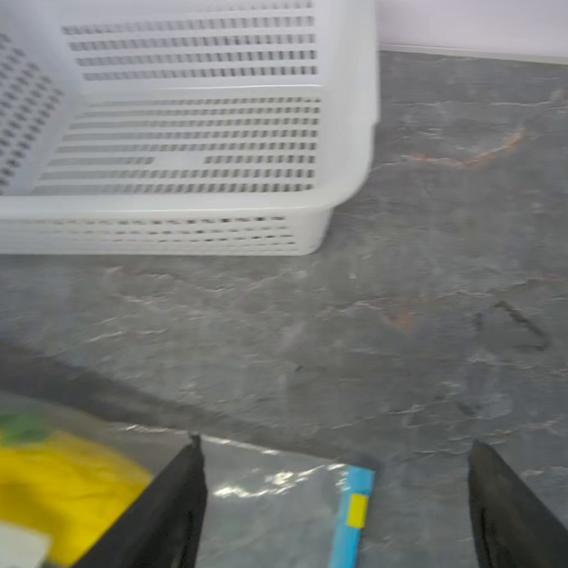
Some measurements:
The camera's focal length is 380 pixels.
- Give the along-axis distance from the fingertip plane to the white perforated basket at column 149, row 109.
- 34.6 cm
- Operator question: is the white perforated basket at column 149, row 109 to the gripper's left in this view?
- Yep
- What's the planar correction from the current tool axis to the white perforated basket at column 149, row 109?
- Left 18.7 cm, then up 3.6 cm
